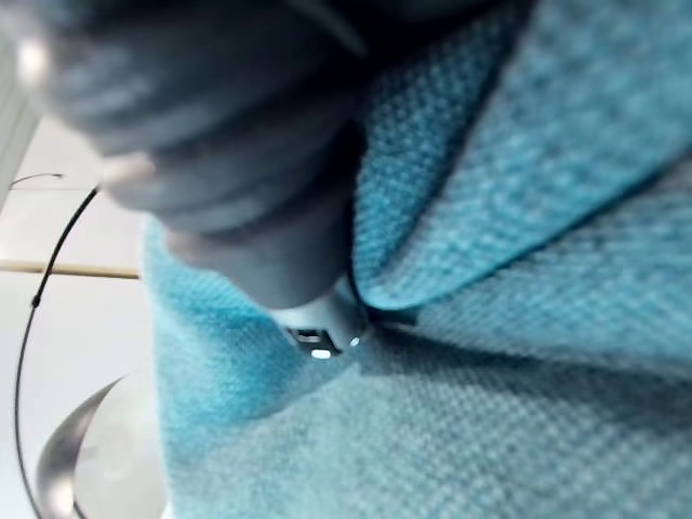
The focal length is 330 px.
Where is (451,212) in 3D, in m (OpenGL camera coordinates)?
(0.021, 0.011, -0.060)

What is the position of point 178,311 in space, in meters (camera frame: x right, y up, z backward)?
(-0.046, -0.012, -0.095)

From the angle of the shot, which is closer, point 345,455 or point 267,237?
point 267,237

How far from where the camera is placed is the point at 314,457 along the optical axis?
0.317 feet

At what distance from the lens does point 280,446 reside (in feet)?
0.35

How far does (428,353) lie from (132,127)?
0.248 feet

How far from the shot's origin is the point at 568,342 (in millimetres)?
62

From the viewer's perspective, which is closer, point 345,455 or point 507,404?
point 507,404

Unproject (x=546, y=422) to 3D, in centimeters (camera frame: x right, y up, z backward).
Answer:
(4.0, -2.9, -6.2)

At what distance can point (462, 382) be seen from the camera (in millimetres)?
74

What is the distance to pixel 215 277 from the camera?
89 millimetres

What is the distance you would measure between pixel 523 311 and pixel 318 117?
0.05 meters

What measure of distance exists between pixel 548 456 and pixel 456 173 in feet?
0.18

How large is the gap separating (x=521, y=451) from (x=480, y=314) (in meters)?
0.03

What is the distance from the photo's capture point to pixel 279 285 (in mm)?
73

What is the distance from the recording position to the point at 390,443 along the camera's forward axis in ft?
0.26

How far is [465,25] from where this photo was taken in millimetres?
53

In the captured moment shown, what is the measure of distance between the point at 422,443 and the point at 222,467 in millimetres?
79

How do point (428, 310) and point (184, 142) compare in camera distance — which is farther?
point (428, 310)

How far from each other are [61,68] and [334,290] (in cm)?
6.1

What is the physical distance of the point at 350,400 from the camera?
3.64 inches
